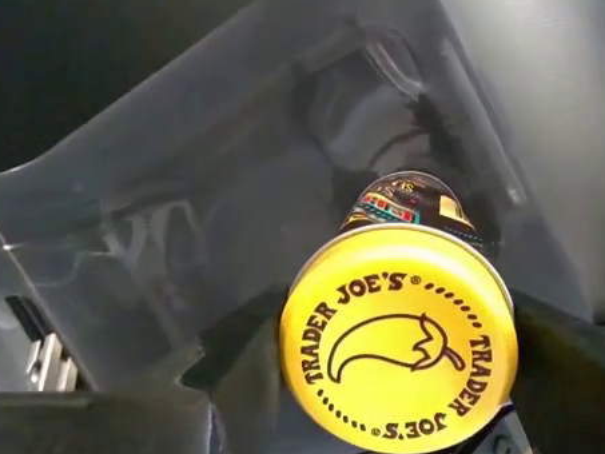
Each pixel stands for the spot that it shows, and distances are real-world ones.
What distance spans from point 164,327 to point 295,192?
0.10 metres

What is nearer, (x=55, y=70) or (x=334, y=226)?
(x=334, y=226)

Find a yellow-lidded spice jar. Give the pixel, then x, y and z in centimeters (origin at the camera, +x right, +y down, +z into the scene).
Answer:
[397,339], at (1.7, 2.1, 7.8)

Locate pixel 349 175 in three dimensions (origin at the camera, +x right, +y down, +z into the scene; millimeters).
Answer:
(21, -23, 191)

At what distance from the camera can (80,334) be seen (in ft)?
0.85

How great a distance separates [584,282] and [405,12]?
13.4cm

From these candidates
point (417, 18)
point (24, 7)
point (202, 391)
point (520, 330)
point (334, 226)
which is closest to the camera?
point (202, 391)

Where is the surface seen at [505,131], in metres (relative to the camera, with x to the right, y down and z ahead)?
(0.082, -0.039, 0.167)

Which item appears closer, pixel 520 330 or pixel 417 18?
pixel 520 330

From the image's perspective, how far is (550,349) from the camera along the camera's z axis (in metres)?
0.07

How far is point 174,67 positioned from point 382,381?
18.0 cm

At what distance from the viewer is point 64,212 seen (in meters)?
0.24

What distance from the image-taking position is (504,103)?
0.541 feet

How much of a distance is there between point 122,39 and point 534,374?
0.22 meters

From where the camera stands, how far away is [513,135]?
0.17m

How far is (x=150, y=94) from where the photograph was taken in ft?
0.70

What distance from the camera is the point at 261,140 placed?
20.2cm

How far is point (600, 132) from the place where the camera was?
15.6 centimetres
